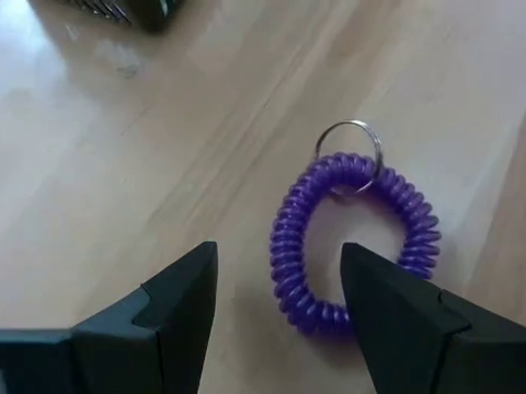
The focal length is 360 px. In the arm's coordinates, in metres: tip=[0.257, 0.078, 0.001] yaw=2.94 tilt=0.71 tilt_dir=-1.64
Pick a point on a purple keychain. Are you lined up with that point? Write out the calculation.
Purple keychain: at (290, 243)
Going straight down, the gripper lands at: (287, 262)
Gap right in the picture ≈ 0.001 m
Gap up in the picture ≈ 0.004 m
Picture right, in the arm's axes = (cos(yaw), sin(yaw)) = (cos(2.94), sin(2.94)) = (-0.980, 0.200)
Picture up, in the arm's axes = (-sin(yaw), cos(yaw)) = (-0.200, -0.980)
Move = gap right * picture right + gap up * picture up = 0.001 * (-0.980, 0.200) + 0.004 * (-0.200, -0.980) = (-0.002, -0.004) m
New position = tip + move = (0.257, 0.078) + (-0.002, -0.004) = (0.255, 0.074) m
Length of the move = sqrt((-0.002)^2 + (-0.004)^2) = 0.004 m
Lined up (within 0.02 m)? 0.004 < 0.02, so yes
